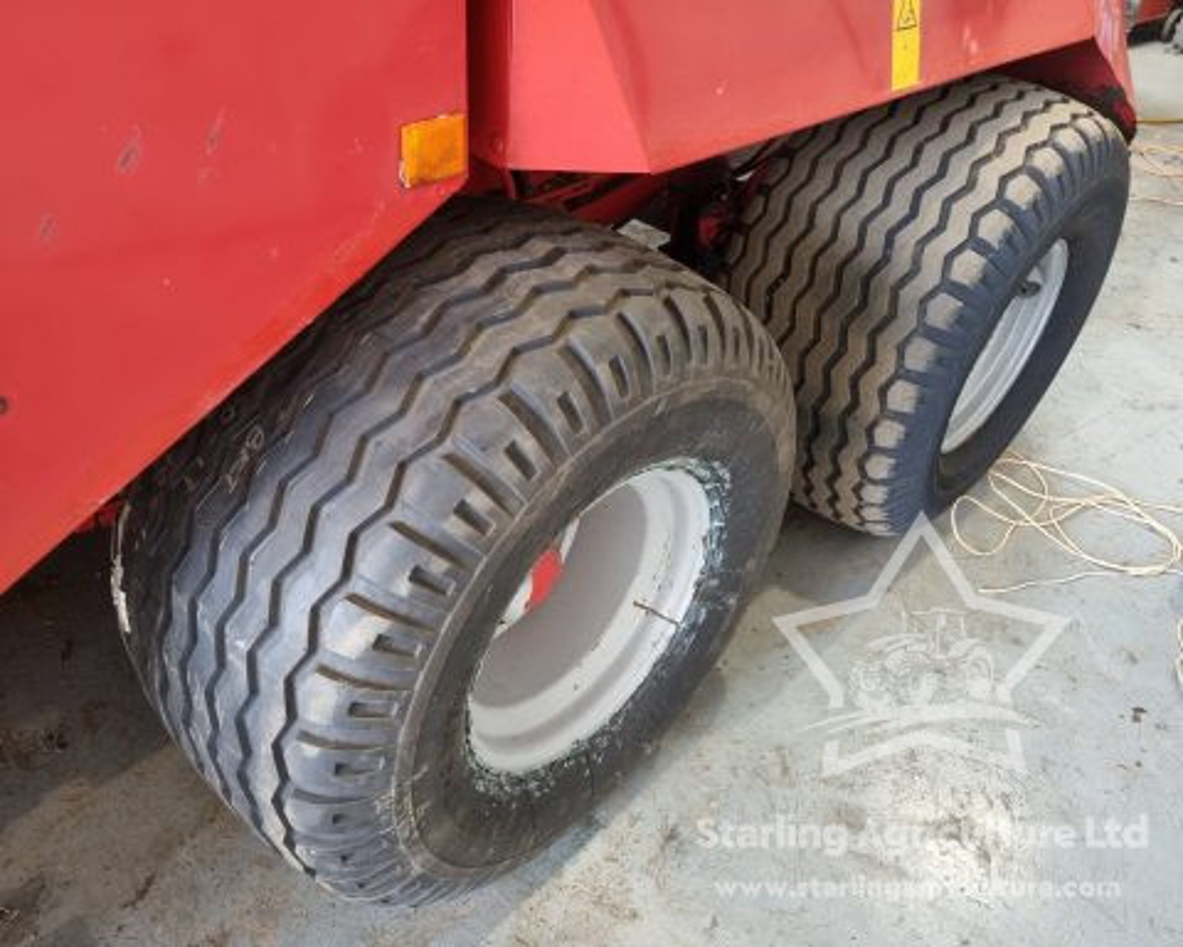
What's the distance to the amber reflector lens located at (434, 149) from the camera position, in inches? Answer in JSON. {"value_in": 69.2}
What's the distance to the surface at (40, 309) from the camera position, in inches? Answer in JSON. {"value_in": 60.9}
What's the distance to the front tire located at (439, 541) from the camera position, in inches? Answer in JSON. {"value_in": 72.9}
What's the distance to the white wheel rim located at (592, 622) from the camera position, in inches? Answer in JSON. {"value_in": 98.7}
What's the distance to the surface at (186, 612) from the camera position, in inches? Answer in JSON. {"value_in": 75.9}
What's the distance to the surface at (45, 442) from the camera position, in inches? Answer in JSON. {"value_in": 63.0}
